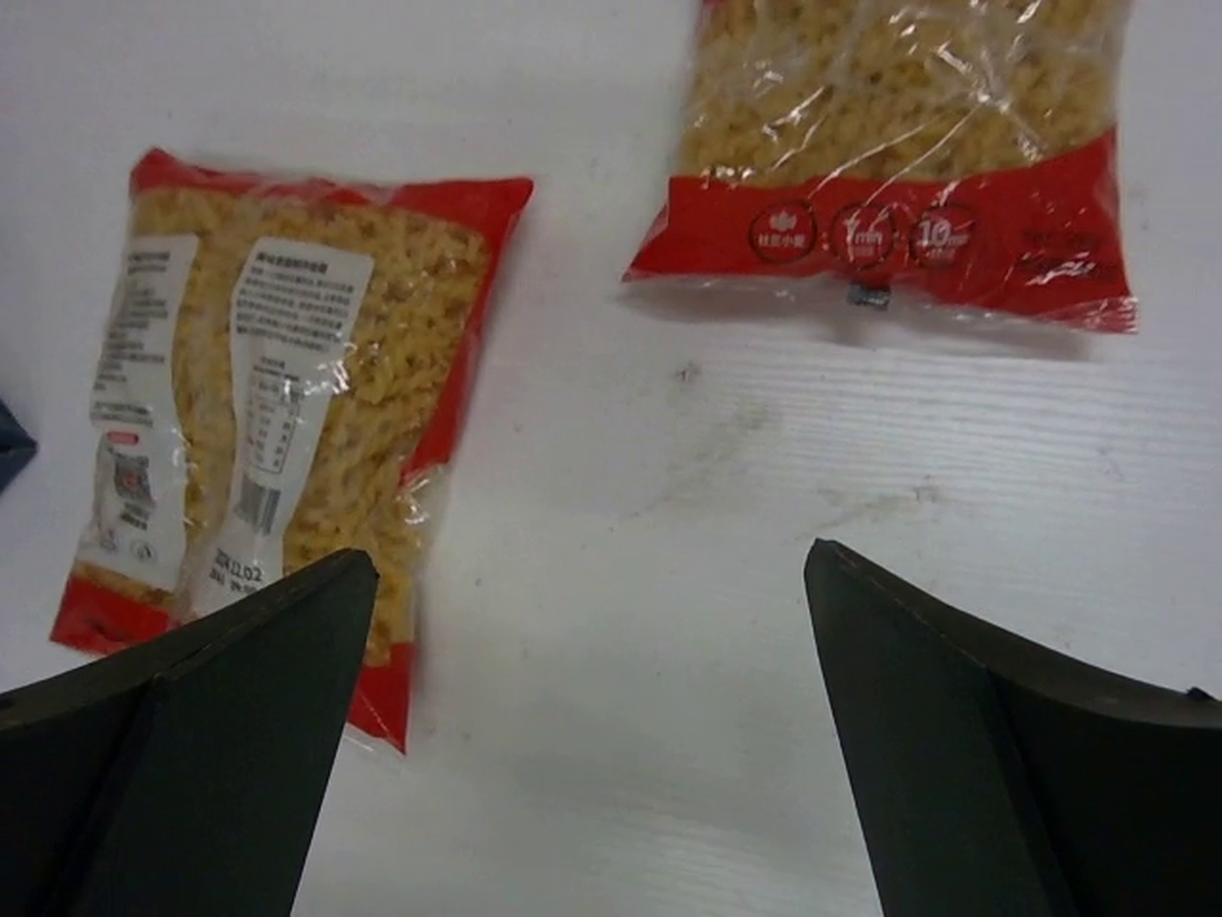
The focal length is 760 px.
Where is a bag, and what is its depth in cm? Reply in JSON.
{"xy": [881, 144], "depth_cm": 23.8}
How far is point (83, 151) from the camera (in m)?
0.36
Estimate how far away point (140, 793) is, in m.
0.08
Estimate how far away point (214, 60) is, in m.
0.35
